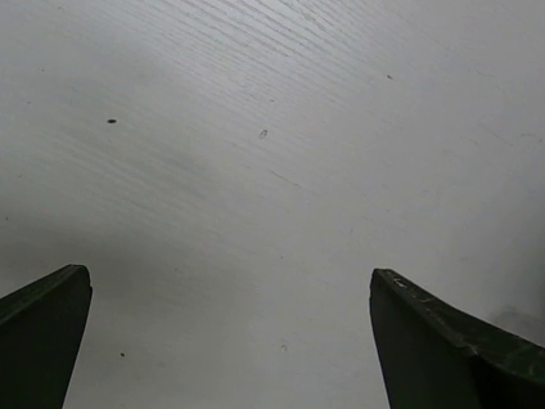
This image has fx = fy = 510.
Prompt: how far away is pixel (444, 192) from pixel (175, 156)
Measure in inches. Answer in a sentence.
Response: The Euclidean distance from pixel (175, 156) to pixel (444, 192) measures 6.2 in.

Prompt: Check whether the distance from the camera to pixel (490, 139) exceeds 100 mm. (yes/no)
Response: yes

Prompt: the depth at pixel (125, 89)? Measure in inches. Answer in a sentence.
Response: The distance between the lens and pixel (125, 89) is 9.3 in.

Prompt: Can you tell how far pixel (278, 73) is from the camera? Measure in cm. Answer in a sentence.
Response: The distance between the lens and pixel (278, 73) is 25.6 cm.

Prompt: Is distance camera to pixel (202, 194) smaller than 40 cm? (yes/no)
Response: yes

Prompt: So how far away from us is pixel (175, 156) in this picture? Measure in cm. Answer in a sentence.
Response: In camera coordinates, pixel (175, 156) has a depth of 25.0 cm.

